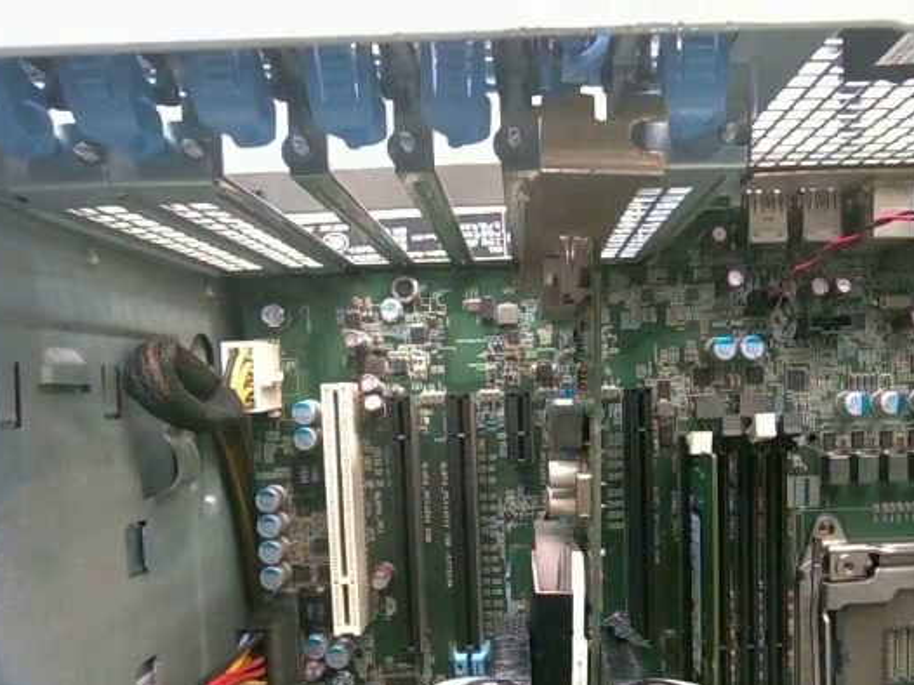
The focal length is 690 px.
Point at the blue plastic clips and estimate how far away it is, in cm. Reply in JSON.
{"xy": [343, 89], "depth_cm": 11.5}
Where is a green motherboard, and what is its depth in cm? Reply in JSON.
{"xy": [793, 348], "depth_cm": 24.0}
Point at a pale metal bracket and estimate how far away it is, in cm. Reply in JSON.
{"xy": [584, 174], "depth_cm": 12.7}
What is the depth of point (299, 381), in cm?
24.0
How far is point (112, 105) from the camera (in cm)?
11.7
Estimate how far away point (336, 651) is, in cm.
23.8
